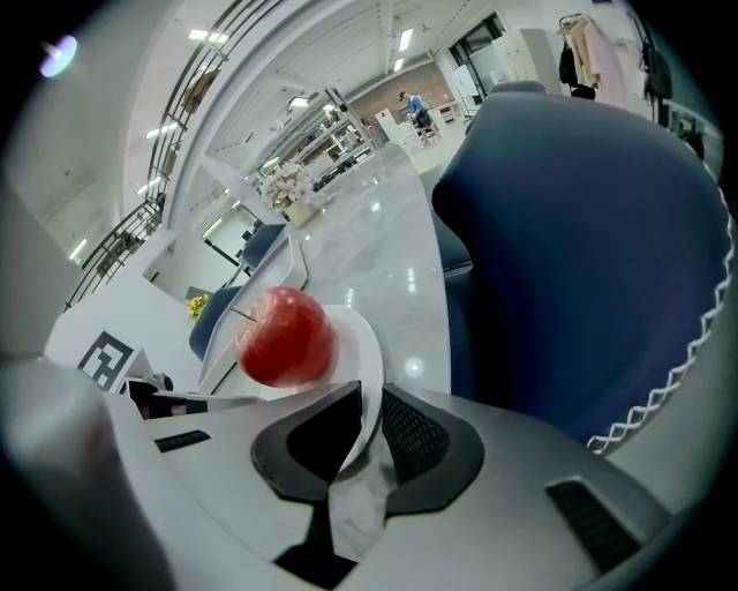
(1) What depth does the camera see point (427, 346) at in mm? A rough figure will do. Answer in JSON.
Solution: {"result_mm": 117}
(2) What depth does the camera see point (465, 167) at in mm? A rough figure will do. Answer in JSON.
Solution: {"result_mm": 204}
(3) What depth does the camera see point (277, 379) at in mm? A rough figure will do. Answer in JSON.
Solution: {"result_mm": 120}
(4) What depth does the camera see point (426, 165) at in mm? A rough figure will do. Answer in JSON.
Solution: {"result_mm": 2583}
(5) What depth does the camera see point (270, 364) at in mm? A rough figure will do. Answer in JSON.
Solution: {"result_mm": 114}
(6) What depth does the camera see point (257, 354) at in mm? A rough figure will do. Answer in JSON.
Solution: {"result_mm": 112}
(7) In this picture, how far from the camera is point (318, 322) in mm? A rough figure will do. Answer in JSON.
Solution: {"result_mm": 136}
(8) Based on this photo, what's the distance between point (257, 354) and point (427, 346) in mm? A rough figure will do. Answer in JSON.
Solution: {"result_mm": 123}
